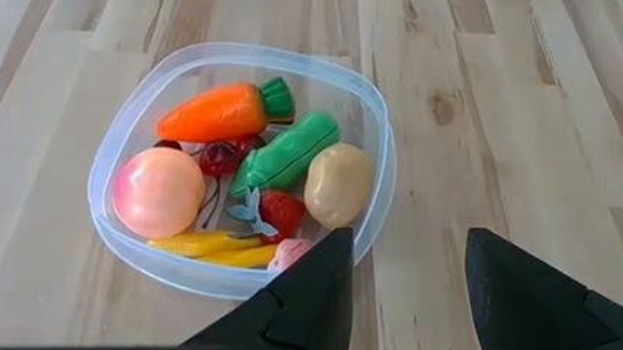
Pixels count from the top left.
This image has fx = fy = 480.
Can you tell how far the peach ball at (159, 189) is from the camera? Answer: 29.3 cm.
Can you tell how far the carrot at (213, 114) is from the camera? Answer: 32.9 cm.
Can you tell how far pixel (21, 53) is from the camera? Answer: 40.9 cm.
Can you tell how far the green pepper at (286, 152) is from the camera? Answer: 32.2 cm.
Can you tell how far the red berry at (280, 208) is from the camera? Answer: 30.5 cm.
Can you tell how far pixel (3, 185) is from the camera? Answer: 34.1 cm.
